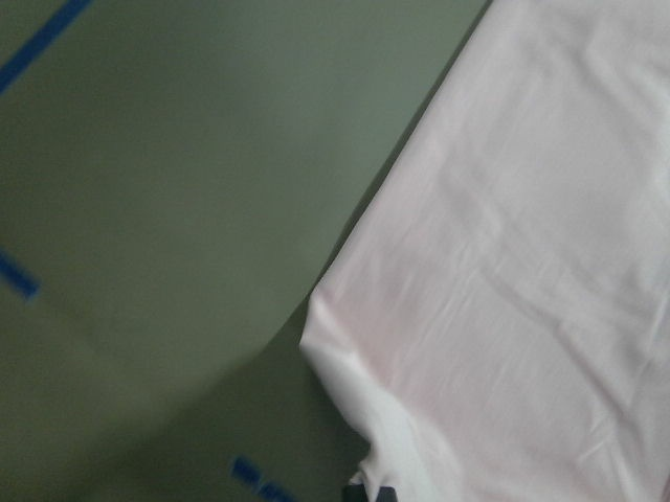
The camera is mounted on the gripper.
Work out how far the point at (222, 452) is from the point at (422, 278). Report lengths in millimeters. roughly 158mm
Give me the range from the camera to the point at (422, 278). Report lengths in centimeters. About 30cm.
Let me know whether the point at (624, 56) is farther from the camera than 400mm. no
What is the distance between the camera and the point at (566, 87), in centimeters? The camera is 32cm from the point at (566, 87).
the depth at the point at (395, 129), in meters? Depth: 0.30m.
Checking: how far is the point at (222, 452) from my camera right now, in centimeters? Maybe 28cm.
